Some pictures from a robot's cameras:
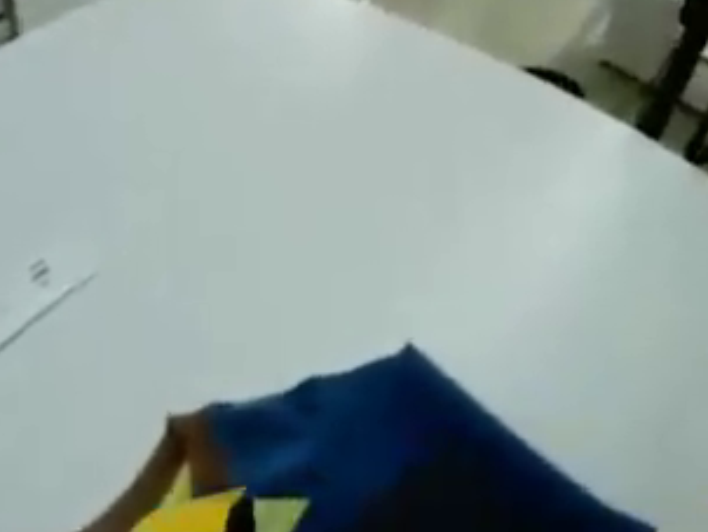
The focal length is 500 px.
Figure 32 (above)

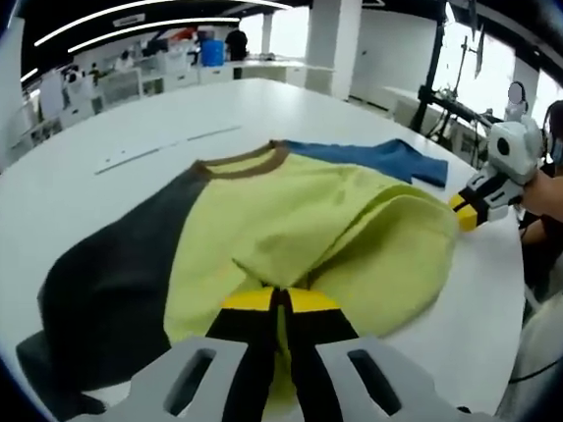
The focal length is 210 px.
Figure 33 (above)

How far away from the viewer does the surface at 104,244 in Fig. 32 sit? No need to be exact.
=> ~0.31 m
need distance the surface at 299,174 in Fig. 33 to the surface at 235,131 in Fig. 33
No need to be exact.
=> ~0.18 m
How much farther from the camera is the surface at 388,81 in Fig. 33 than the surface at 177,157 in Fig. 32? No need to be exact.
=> 3.03 m
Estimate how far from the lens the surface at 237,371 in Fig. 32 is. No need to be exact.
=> ~0.25 m
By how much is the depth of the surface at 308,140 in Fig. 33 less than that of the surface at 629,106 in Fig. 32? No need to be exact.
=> 1.52 m
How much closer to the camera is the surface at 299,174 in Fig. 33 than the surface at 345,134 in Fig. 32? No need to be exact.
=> 0.14 m
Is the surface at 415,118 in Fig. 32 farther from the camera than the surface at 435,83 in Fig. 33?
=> no
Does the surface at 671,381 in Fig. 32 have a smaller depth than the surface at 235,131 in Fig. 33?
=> yes
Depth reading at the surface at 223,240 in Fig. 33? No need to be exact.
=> ~0.17 m
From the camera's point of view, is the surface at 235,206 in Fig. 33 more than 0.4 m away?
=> no
